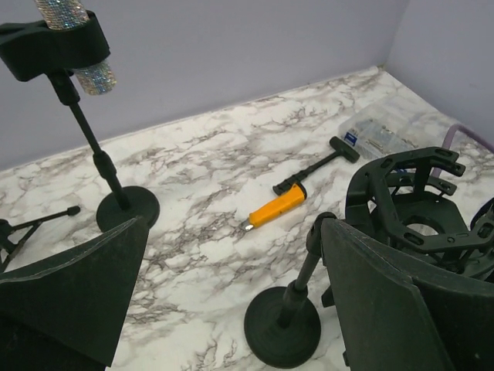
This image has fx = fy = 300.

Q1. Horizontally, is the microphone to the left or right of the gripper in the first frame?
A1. left

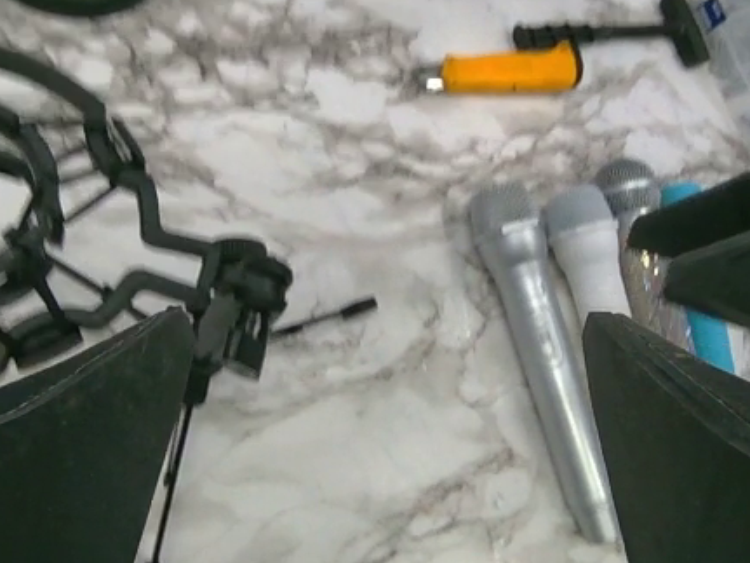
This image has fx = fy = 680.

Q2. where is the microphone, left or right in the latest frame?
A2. right

